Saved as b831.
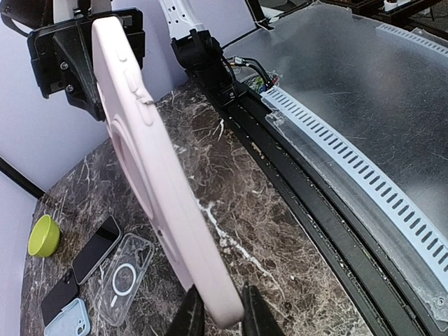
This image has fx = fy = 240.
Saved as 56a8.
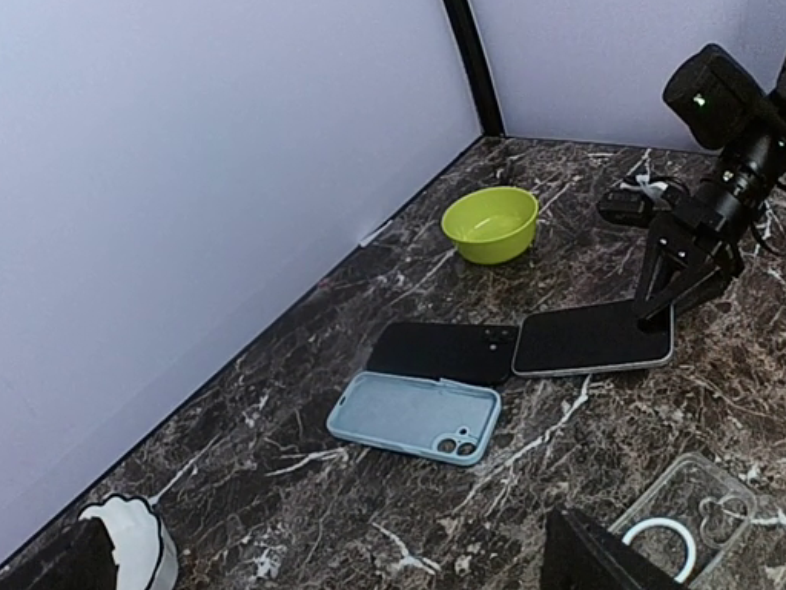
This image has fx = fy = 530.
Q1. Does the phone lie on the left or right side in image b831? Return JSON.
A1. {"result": "left"}

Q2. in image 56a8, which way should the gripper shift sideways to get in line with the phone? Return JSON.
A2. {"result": "right"}

